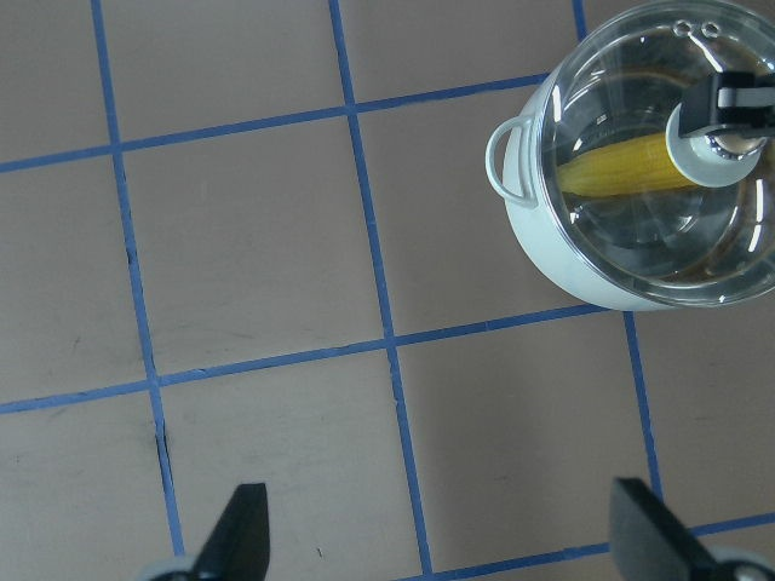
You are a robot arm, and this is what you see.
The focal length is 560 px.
Identify whether the end effector should move up or down in the wrist image to point at the pot located at x=566, y=268.
up
How far past the fingertips, in the pointing direction, is the pot located at x=566, y=268?
31.6 centimetres
Where does the pot located at x=566, y=268 sit laterally compared with the fingertips?
right by 13.5 centimetres
